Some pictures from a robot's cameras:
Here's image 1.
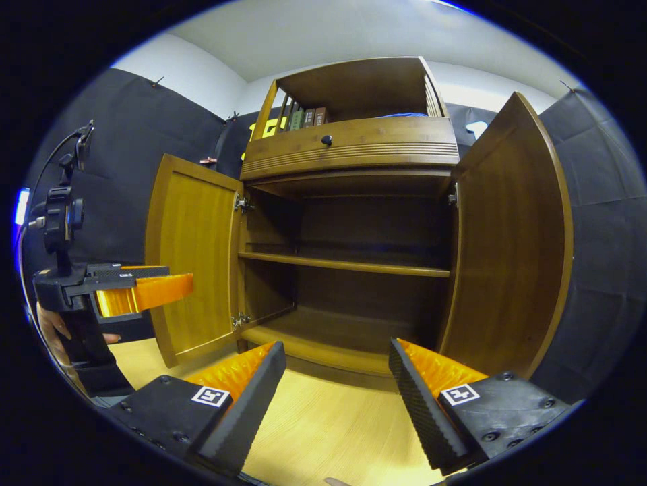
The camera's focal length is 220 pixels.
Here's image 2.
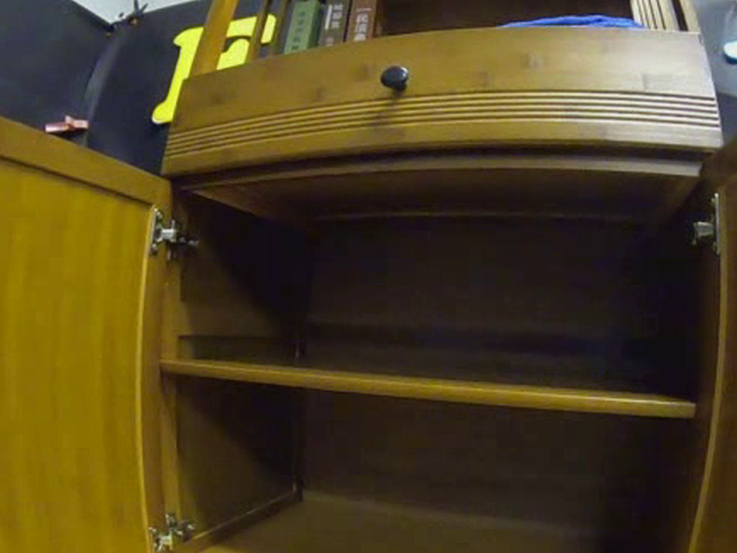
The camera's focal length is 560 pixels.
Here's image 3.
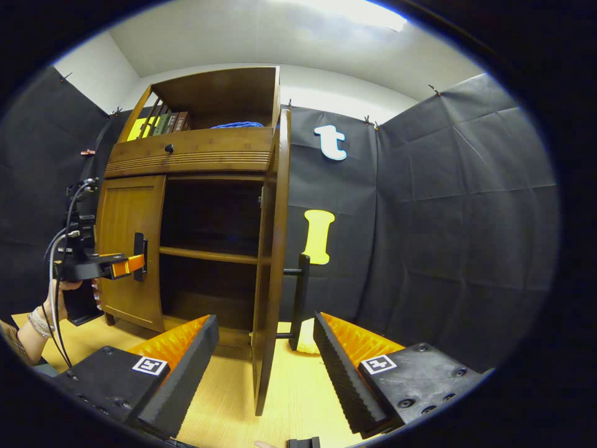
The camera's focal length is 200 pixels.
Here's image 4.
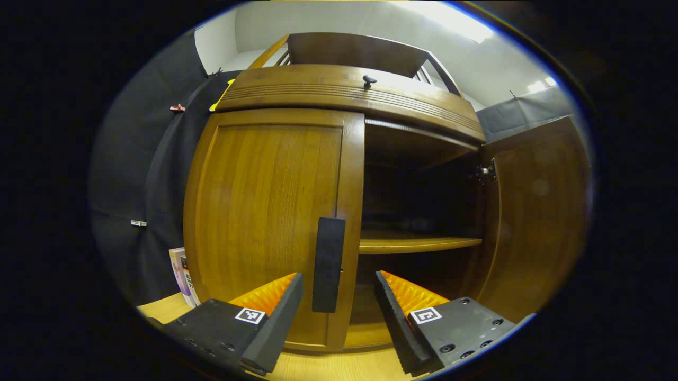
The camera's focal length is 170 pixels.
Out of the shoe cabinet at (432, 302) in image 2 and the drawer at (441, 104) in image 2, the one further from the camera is the shoe cabinet.
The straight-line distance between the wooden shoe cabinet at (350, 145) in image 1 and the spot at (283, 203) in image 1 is forty centimetres.
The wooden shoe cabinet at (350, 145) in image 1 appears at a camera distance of forty-four centimetres.
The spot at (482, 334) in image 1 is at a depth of nineteen centimetres.
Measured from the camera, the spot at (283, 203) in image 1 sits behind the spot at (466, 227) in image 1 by forty-seven centimetres.
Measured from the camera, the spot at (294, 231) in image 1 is eighty-five centimetres away.
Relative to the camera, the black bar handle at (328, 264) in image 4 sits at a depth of nineteen centimetres.
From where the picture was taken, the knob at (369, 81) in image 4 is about twenty-four centimetres away.
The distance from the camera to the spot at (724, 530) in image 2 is twenty-eight centimetres.
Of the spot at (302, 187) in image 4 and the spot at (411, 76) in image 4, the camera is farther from the spot at (411, 76) in image 4.
